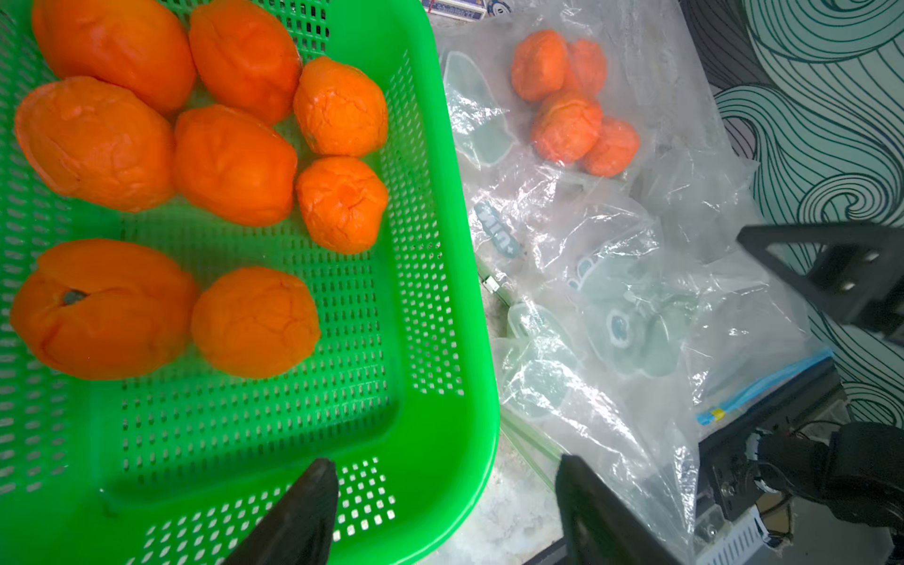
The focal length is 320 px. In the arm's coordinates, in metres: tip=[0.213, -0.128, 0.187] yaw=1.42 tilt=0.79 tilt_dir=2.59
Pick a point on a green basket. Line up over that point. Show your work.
Green basket: pixel (146, 469)
Spot straight below the gripper: (367, 405)
Offset right in the picture ≈ -0.132 m
Offset up in the picture ≈ -0.030 m
Picture right, in the arm's axes = (cos(yaw), sin(yaw)) = (cos(1.42), sin(1.42)) = (0.150, 0.989)
Picture up, in the arm's axes = (-sin(yaw), cos(yaw)) = (-0.989, 0.150)
Move = offset right · picture right + offset up · picture up = -0.132 · (0.150, 0.989) + (-0.030) · (-0.989, 0.150) = (0.010, -0.135) m
Goal = tip + move = (0.213, -0.128) + (0.010, -0.135) = (0.223, -0.263) m
Distance to move = √(0.010² + (-0.135)²) = 0.135 m
Lined up already (within 0.02 m)? 0.135 ≥ 0.02, so no
